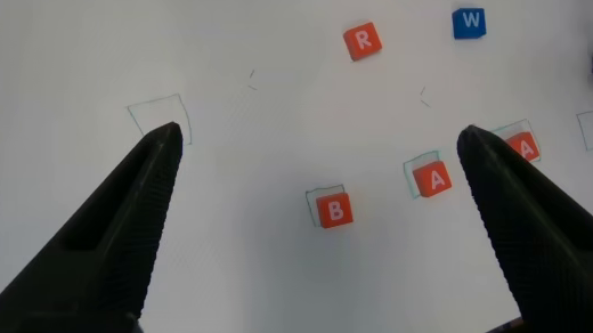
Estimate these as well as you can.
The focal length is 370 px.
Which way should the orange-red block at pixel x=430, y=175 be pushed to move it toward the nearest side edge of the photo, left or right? right
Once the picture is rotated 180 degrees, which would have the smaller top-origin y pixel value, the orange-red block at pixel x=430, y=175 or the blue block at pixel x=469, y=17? the orange-red block
